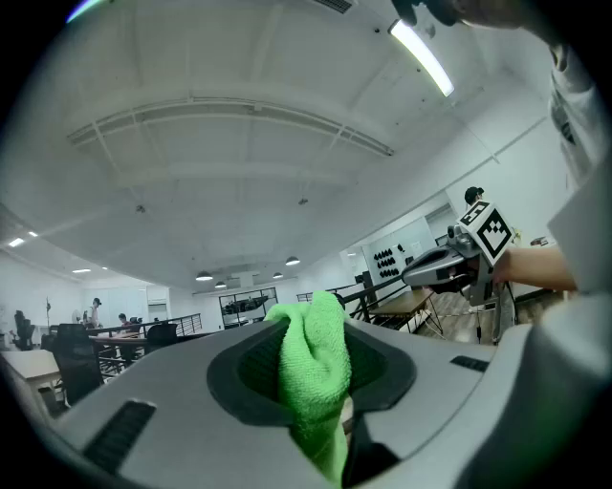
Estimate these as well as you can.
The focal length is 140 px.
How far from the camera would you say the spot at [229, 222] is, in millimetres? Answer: 3937 mm.
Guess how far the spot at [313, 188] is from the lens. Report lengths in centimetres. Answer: 362.3 cm.
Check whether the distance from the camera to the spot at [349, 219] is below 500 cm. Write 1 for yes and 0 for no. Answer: 1
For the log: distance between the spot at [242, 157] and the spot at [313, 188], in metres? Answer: 1.905 m.
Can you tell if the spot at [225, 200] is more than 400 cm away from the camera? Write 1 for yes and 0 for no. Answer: 0
